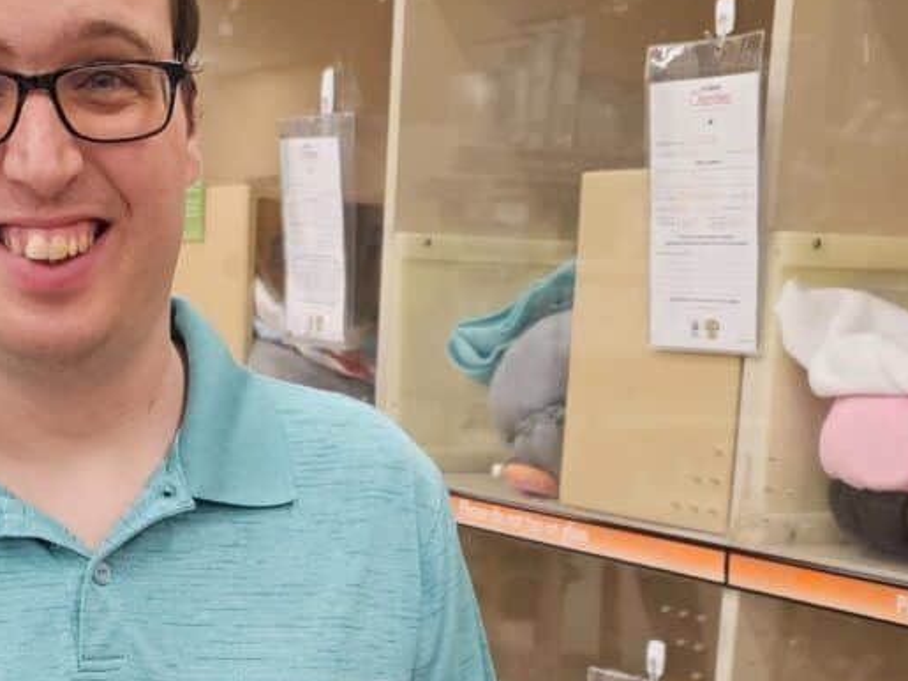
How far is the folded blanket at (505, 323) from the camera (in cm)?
216.6
